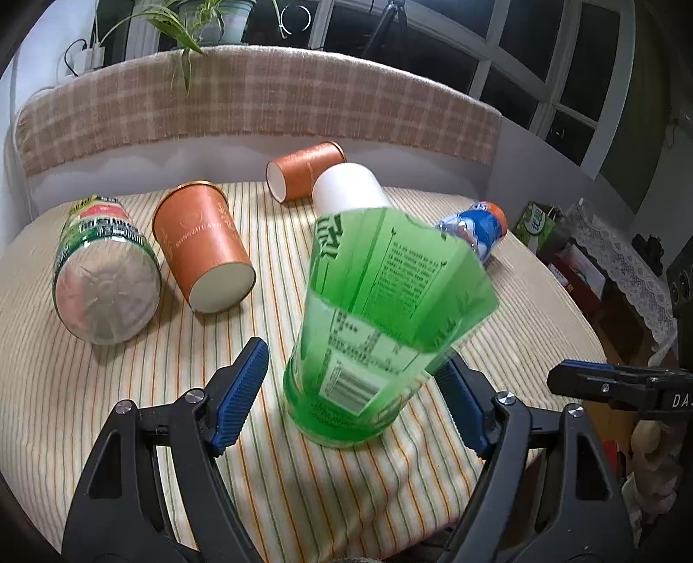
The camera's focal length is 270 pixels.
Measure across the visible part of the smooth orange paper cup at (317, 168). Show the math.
True size ≈ 10.0 cm
Endpoints: (268, 186), (346, 158)
Size in pixels = √((346 − 268)² + (186 − 158)²) = 83 px
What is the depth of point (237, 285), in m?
0.173
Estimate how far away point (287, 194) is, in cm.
28.8
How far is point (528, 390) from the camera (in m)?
0.180
